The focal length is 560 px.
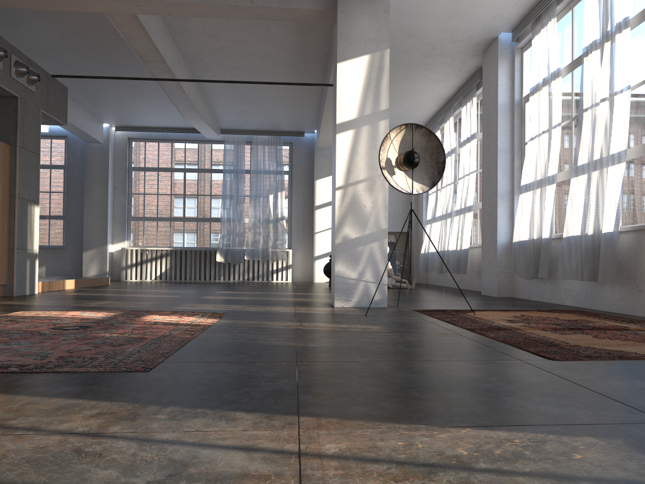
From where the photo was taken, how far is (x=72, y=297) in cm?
733

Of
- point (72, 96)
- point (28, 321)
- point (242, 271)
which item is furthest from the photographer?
point (242, 271)

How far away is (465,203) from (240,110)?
18.6ft

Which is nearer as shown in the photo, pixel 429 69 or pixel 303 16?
pixel 303 16

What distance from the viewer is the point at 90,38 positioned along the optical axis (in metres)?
8.71

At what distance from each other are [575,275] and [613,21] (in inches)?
106

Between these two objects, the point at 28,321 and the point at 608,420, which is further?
the point at 28,321

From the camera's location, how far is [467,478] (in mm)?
1213

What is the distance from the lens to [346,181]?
6.15 m

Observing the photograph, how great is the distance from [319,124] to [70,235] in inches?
279

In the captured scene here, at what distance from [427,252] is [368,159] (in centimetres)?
715

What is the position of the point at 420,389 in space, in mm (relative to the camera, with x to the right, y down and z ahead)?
(278, 505, 2090)

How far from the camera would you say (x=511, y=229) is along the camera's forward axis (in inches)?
333

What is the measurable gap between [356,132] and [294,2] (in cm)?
165

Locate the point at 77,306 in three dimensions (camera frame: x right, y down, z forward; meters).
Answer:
(-2.82, 0.55, 5.86)

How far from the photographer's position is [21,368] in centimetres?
239

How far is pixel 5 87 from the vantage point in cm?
724

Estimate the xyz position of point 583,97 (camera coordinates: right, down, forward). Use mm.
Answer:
(2688, -1776, 6320)

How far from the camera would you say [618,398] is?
6.46 feet

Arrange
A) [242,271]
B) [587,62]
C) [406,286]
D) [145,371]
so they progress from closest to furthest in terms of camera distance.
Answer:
1. [145,371]
2. [587,62]
3. [406,286]
4. [242,271]

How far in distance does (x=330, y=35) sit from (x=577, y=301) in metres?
5.28

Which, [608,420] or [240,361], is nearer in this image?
[608,420]

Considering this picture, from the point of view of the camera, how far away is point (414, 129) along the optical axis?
5723mm
